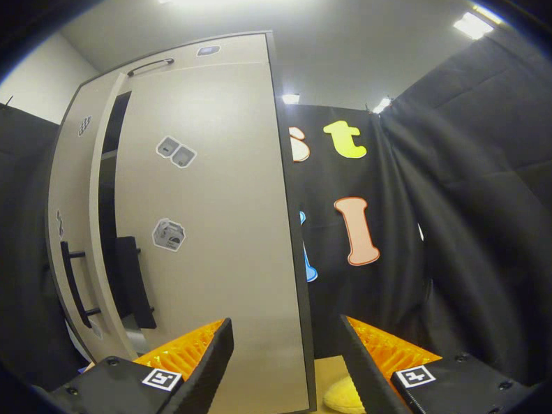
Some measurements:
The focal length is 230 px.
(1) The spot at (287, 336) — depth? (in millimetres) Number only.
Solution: 284
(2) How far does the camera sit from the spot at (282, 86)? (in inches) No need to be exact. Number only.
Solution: 13
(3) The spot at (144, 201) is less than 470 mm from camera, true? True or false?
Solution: true
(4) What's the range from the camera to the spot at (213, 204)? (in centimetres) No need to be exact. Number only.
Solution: 28
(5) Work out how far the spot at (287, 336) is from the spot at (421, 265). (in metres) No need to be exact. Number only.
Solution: 0.85
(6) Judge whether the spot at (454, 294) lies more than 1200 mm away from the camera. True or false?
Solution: false
